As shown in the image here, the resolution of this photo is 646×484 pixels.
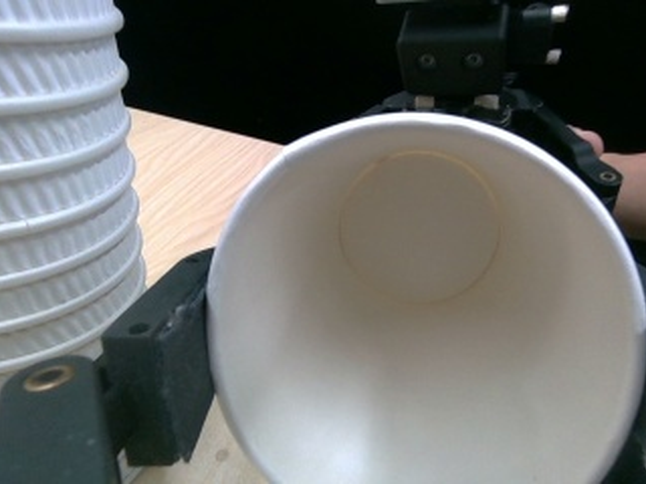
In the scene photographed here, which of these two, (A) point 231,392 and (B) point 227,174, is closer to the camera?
(A) point 231,392

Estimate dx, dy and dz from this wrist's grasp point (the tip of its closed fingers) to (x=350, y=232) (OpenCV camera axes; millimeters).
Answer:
(-9, -11, 37)

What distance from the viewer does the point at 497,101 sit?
0.636 feet

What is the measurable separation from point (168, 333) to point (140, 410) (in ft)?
0.042

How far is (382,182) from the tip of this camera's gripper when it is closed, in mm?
36

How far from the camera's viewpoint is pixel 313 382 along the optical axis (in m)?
0.102

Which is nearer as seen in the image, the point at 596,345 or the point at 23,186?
the point at 596,345

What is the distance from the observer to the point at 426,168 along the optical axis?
12.6 centimetres

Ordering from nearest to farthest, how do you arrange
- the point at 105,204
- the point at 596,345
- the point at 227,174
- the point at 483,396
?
1. the point at 596,345
2. the point at 483,396
3. the point at 105,204
4. the point at 227,174

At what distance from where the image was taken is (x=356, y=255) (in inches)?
6.07

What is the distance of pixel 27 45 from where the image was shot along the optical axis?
10.0cm

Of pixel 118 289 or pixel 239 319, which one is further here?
pixel 118 289

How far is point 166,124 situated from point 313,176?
519mm

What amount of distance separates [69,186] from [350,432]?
9.5 centimetres

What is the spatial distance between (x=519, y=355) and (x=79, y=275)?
122 mm

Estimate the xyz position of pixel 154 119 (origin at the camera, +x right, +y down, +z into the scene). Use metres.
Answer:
(-0.207, -0.151, 0.559)

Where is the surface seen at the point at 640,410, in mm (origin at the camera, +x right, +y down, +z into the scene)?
(53, 28, 68)

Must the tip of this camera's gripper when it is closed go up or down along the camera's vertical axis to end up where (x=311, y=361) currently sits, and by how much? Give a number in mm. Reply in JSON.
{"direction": "down", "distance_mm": 22}

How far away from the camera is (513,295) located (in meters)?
0.109

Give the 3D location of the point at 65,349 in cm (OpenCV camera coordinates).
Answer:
(-7.8, 3.3, 14.0)

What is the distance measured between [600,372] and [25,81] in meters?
0.132

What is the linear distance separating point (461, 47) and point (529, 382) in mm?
142

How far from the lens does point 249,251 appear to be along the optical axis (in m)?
0.085

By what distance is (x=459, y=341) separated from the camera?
122 mm

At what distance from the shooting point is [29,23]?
0.099m

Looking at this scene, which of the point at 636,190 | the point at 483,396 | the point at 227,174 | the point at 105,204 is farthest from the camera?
the point at 227,174

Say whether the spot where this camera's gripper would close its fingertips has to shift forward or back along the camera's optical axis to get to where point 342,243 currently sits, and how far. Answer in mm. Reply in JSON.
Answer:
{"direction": "forward", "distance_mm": 37}
